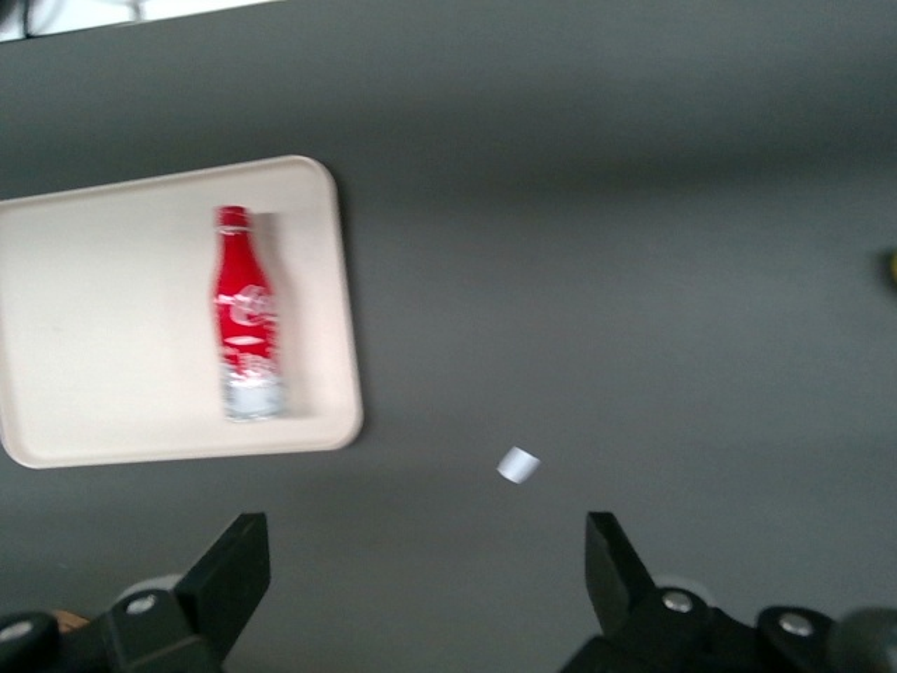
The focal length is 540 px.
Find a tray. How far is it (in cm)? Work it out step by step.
Location: (98, 337)
Edges: (161, 177), (184, 459)
Span in pixels = √((184 − 161)² + (459 − 177)²) = 283 px
Physical span ≈ 26.5 cm
Distance from the camera = focal length × physical span / span in pixels = 540 × 26.5 / 283 = 50.6 cm
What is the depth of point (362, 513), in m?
0.493
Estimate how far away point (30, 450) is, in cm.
52.9
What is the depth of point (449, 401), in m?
0.479
